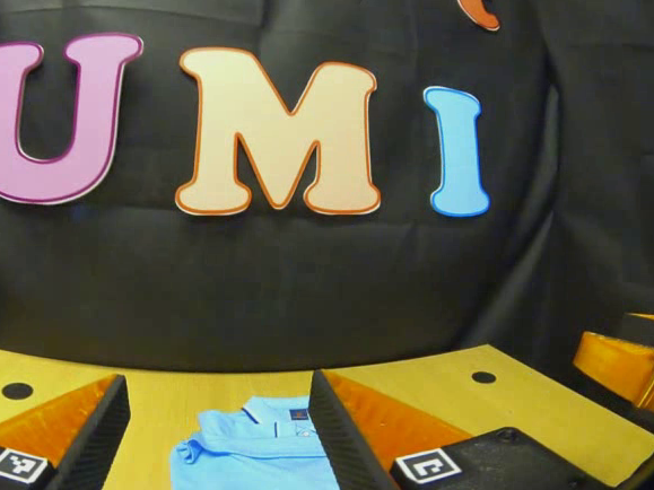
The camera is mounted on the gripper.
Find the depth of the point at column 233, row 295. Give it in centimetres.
I'd estimate 54.9 cm.

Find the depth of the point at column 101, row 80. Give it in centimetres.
I'd estimate 39.6 cm.

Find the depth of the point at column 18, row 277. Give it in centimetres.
I'd estimate 41.5 cm.

